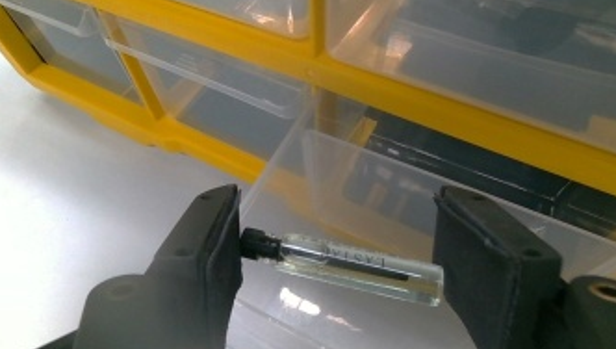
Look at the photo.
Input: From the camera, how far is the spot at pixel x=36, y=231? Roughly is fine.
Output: 249 mm
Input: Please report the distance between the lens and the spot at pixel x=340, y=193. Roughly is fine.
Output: 182 mm
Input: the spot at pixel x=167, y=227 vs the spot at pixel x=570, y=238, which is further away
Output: the spot at pixel x=167, y=227
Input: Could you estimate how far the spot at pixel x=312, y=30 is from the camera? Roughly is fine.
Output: 140 mm
